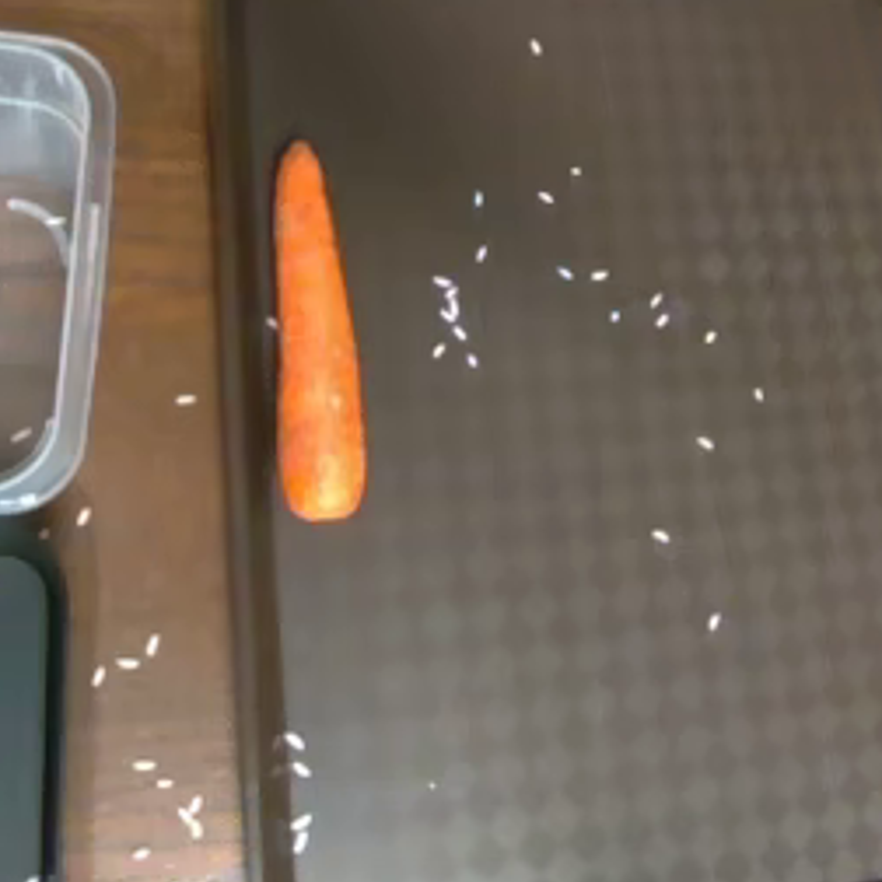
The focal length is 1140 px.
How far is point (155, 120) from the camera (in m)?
0.42
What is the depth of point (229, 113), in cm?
41.8
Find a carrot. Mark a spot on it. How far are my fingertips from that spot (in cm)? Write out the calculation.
Where the fingertips would meet: pixel (482, 704), depth ≈ 9.5 cm
Carrot: pixel (320, 390), depth ≈ 37.9 cm
Ahead = object depth − fingertip depth = 37.9 − 9.5 = 28.4 cm
Right of the fingertips ≈ -5.7 cm
Down from the fingertips ≈ -0.5 cm
Total distance = √(ahead² + right² + down²) = √(28.4² + (-5.7)² + (-0.5)²) = 29.0 cm
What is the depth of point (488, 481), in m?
0.41
